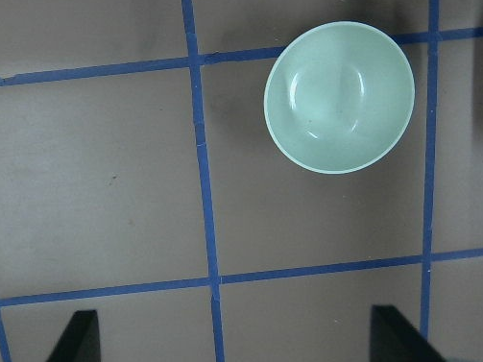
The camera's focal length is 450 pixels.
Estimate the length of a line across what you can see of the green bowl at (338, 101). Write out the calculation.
True size ≈ 13.4 cm
Edge pixels: (283, 153), (394, 42)
Apparent size = √((394 - 283)² + (153 - 42)²) = 157 px
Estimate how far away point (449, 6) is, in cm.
43.3
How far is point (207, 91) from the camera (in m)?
0.445
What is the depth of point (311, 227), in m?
0.481
